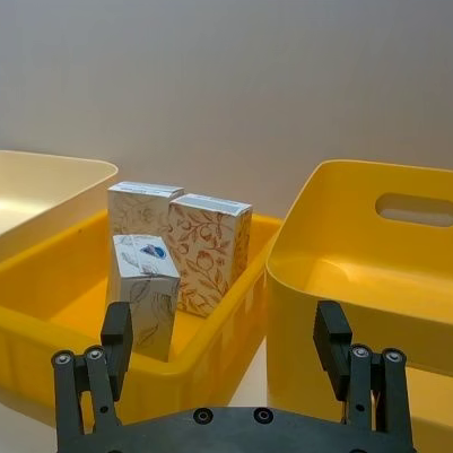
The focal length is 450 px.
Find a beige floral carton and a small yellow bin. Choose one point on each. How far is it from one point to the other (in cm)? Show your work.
Beige floral carton: at (209, 229), depth ≈ 36.2 cm
Small yellow bin: at (437, 260), depth ≈ 45.9 cm
Gap in the image plane ≈ 24.2 cm
Depth gap = 45.9 − 36.2 = 9.7 cm
Distance = √(gap in the image plane² + depth gap²) = √(24.2² + 9.7²) = 26.1 cm
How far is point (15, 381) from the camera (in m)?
0.298
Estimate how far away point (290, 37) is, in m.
0.446
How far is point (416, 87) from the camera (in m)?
0.418
